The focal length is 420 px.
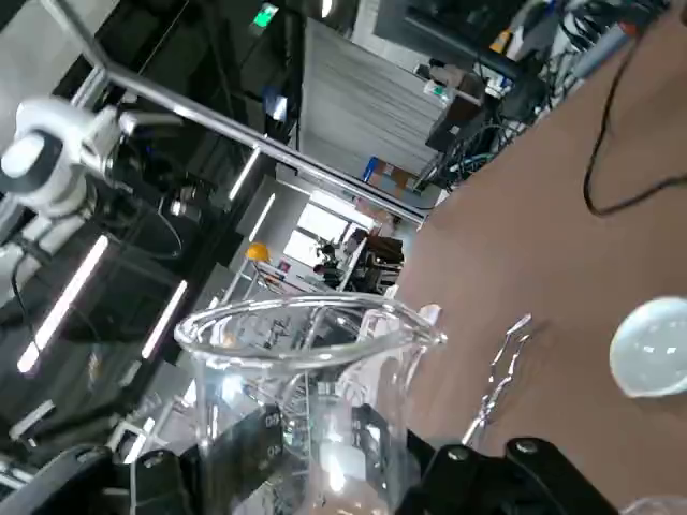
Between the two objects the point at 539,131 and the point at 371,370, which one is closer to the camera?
the point at 371,370

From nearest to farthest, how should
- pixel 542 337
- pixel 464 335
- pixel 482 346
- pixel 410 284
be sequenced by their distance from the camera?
pixel 542 337 < pixel 482 346 < pixel 464 335 < pixel 410 284

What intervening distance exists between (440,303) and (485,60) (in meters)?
0.61

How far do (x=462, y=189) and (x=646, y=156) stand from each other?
2.135ft

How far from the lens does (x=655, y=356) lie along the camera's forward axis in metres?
0.26

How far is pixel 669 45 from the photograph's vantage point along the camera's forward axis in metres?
0.45

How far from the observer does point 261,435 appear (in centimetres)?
9.8

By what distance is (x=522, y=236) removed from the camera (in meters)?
0.58

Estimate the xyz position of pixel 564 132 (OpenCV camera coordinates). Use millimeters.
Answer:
(324, -188, 611)

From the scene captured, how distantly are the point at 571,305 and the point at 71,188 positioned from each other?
70.1 centimetres

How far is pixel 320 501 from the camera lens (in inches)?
3.79

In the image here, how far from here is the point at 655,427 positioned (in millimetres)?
263

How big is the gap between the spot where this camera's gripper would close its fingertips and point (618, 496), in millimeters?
234

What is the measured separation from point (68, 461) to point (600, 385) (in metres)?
0.35

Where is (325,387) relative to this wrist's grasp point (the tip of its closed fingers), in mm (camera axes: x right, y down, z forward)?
(4, -25, -59)

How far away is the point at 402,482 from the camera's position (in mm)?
84

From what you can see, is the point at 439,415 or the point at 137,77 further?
the point at 137,77

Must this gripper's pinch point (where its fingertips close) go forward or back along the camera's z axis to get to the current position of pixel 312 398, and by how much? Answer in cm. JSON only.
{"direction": "back", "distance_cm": 5.9}

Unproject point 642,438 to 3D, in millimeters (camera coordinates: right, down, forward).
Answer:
(193, 116, 268)

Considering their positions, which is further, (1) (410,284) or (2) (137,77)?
(2) (137,77)

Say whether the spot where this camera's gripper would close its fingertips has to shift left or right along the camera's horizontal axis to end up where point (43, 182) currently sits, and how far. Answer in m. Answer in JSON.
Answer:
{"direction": "left", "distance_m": 0.433}

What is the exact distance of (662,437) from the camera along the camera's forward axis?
0.837 feet

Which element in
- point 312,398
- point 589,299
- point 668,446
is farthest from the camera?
point 589,299

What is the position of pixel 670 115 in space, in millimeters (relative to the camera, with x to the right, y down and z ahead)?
(310, -137, 393)

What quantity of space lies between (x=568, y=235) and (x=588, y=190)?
0.06 m

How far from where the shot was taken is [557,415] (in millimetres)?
350

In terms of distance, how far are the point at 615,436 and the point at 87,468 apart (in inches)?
12.69
